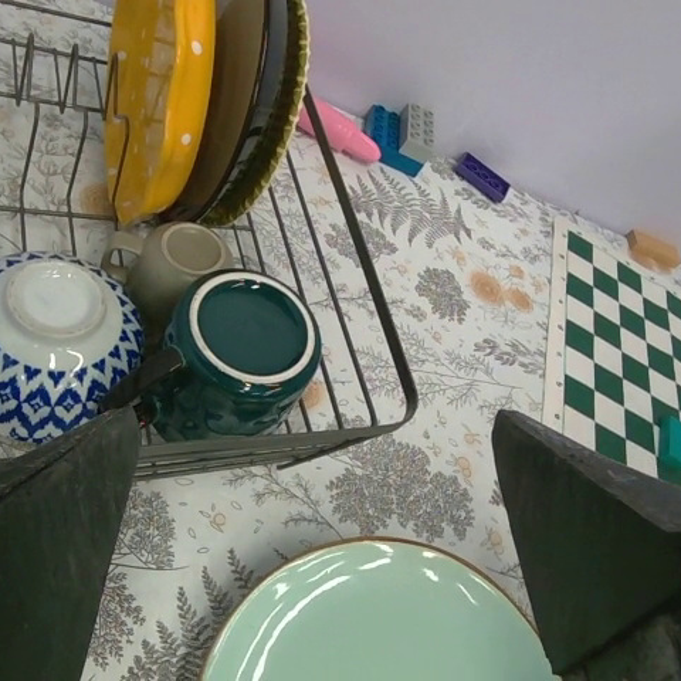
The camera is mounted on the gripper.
right or left: where does the green-rimmed plate @ [376, 609] have to go to get to the yellow plate @ [163, 29]?
left

which way does the green-rimmed plate @ [376, 609] move in the image to get to the yellow plate @ [163, 29], up or down?
up

